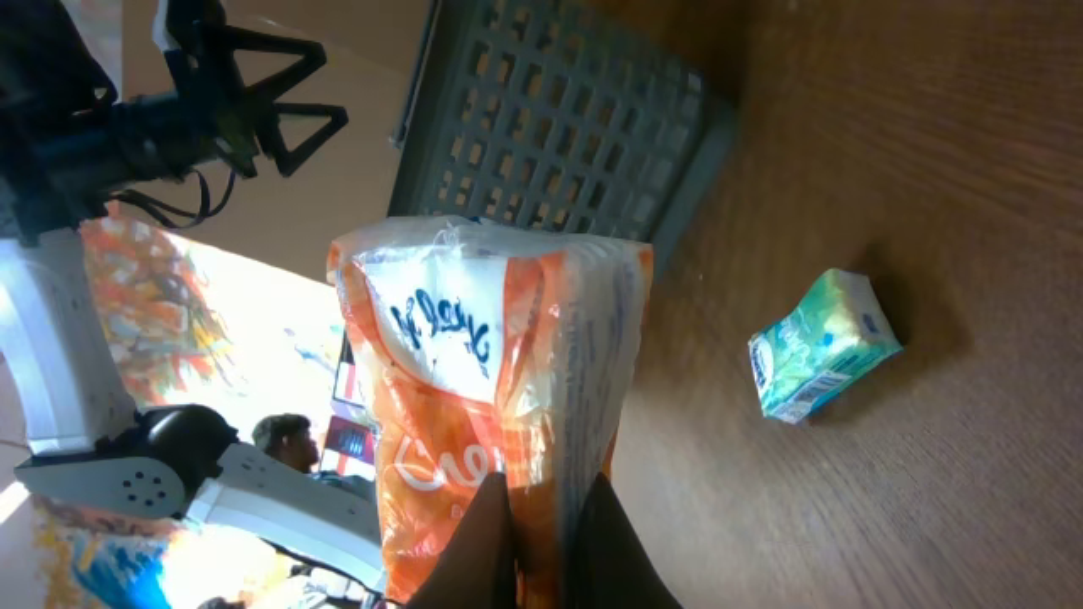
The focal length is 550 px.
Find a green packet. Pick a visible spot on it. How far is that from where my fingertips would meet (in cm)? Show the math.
Where the fingertips would meet: pixel (535, 504), depth: about 9.5 cm
Green packet: pixel (833, 340), depth: about 26.2 cm
Forward = object depth - fingertip depth = 26.2 - 9.5 = 16.7 cm
Right of the fingertips: about 14.3 cm
Down from the fingertips: about -1.6 cm
Distance = sqrt(forward^2 + right^2 + down^2) = sqrt(16.7^2 + 14.3^2 + (-1.6)^2) = 22.0 cm
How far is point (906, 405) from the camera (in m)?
0.250
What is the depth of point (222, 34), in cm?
37.8
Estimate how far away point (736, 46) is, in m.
0.560
